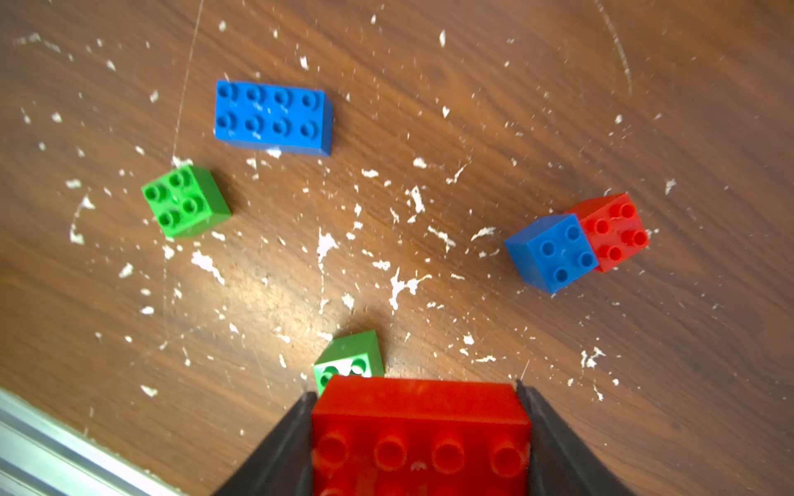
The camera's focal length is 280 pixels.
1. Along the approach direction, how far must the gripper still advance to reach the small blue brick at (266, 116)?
11.9cm ahead.
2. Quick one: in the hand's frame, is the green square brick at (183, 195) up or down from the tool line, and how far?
Move the gripper 4.1cm up.
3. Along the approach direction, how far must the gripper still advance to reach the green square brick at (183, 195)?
10.0cm ahead.
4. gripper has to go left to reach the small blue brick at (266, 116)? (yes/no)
Yes.
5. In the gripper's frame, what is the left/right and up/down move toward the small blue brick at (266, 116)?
It's 8.8cm left and 8.1cm up in the gripper's frame.
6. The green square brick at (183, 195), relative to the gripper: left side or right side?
It's left for the green square brick at (183, 195).
